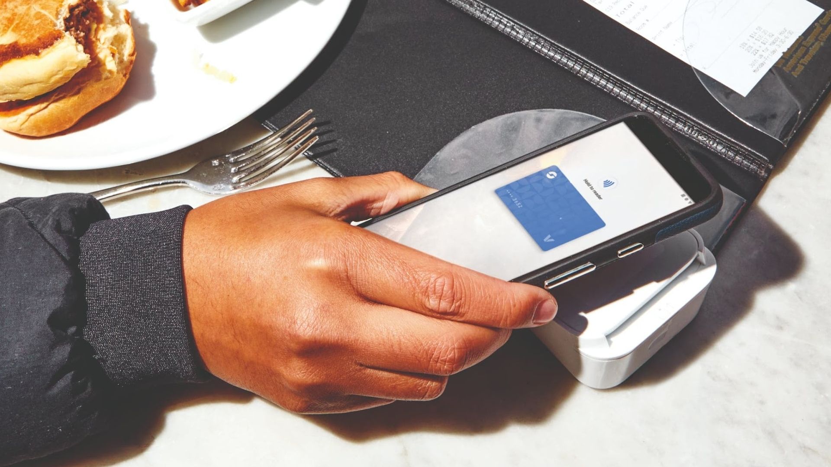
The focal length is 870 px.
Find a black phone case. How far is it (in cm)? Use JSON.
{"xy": [616, 243], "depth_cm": 31.9}
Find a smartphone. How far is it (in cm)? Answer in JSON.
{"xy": [564, 206], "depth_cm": 33.4}
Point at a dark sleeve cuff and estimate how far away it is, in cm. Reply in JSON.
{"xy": [139, 299], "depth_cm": 33.5}
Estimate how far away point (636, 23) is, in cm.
43.5
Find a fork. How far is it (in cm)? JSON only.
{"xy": [234, 164], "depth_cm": 40.4}
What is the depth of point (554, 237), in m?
0.33
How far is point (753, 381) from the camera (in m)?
0.36
